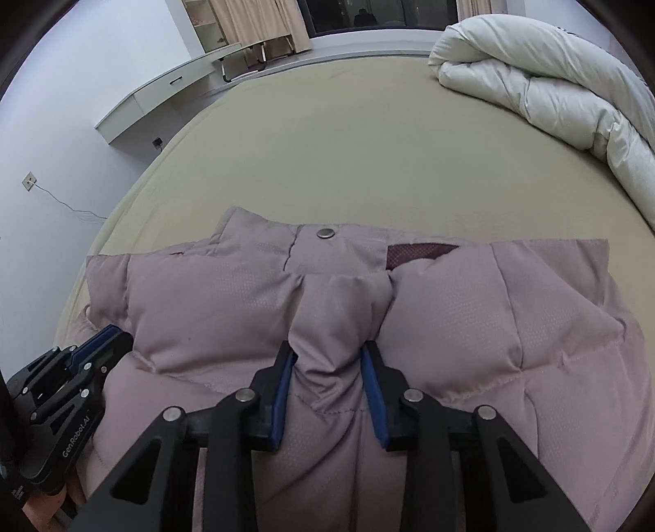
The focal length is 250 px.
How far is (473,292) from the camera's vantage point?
12.4 centimetres

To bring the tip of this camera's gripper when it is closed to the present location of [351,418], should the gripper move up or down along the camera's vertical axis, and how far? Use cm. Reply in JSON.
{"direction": "down", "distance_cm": 2.4}

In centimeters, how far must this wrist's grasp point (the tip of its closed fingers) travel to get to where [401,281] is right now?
5.7

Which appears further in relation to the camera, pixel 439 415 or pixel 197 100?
pixel 197 100

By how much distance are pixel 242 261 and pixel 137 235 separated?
0.35 metres

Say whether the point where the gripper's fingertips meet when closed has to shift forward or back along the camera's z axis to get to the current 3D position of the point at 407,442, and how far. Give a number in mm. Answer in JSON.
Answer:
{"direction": "back", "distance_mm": 64}

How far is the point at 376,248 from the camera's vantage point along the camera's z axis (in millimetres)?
162

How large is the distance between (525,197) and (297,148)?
336 millimetres

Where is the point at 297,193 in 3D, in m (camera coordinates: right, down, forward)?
(-0.038, -0.110, 0.292)

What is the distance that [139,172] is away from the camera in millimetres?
1397

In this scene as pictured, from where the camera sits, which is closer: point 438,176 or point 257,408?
point 257,408

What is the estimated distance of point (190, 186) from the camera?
1.244 ft

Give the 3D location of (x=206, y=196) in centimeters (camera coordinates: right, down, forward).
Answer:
(-19.0, -13.6, 34.4)

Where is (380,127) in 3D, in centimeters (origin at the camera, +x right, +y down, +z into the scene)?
(8.7, -25.8, 35.2)

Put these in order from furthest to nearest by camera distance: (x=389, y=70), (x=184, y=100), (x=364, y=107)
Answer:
(x=184, y=100) → (x=389, y=70) → (x=364, y=107)

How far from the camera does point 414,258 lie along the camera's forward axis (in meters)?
0.15

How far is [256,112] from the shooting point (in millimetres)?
521

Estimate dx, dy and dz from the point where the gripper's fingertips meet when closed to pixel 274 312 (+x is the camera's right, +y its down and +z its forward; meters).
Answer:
(-0.030, -0.021, 0.003)

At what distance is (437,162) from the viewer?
0.28 meters

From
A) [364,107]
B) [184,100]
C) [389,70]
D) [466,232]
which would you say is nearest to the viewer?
[466,232]

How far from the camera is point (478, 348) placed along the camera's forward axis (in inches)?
4.28

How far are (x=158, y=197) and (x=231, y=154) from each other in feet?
0.57

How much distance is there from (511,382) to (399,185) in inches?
9.13

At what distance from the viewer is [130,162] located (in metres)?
1.28

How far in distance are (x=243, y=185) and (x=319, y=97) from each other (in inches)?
14.25

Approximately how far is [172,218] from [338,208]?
27.5 centimetres

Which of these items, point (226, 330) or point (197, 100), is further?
point (197, 100)
